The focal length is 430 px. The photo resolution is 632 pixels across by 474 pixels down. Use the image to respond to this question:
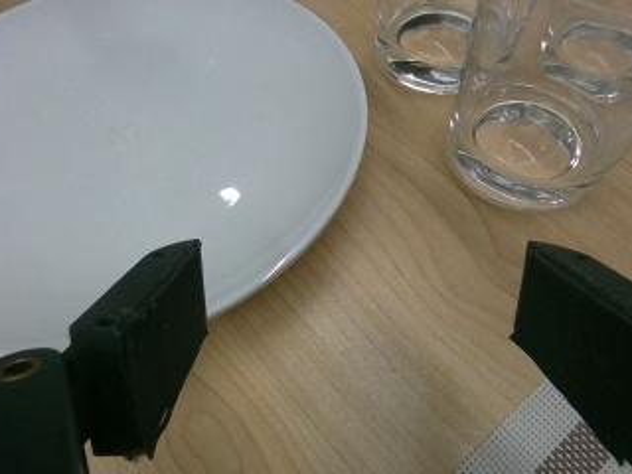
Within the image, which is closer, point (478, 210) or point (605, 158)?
point (605, 158)

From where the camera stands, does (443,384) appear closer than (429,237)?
Yes

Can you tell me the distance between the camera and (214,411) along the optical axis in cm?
13.5

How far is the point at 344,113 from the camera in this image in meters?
0.17

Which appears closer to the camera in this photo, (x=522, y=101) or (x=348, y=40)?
(x=522, y=101)

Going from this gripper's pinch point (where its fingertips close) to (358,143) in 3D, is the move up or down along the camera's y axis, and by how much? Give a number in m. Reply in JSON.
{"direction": "up", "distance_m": 0.043}

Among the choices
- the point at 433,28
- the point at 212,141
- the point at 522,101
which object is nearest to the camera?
the point at 522,101

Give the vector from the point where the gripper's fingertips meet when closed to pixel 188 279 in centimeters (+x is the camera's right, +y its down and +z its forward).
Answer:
(-3.6, 0.0, -2.6)

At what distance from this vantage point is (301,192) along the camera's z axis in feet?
0.52

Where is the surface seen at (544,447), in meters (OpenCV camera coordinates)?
(0.068, 0.063, 0.126)

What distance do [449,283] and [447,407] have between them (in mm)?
43

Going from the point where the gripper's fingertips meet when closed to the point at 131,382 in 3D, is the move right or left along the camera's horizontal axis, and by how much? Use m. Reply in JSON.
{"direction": "left", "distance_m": 0.039}

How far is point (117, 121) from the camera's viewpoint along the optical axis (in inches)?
7.64

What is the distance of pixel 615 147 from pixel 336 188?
9.8cm

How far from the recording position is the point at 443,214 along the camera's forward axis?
0.17m

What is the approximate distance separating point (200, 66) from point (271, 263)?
128 mm

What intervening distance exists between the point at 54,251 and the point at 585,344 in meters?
0.17

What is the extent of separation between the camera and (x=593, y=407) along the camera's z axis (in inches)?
2.89

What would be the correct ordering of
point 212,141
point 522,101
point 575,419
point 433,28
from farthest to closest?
point 433,28
point 212,141
point 522,101
point 575,419

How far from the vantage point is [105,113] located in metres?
0.20

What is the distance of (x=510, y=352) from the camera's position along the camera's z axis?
0.14 m

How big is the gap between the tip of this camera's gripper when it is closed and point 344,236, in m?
0.06

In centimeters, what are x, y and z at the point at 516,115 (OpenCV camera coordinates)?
(7.5, -4.5, 15.8)

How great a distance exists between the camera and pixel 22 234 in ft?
0.53

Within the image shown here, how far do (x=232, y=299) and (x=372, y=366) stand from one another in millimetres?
52

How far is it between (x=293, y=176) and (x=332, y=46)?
6.7cm

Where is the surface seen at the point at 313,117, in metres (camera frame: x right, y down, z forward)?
(-0.001, -0.050, 0.181)
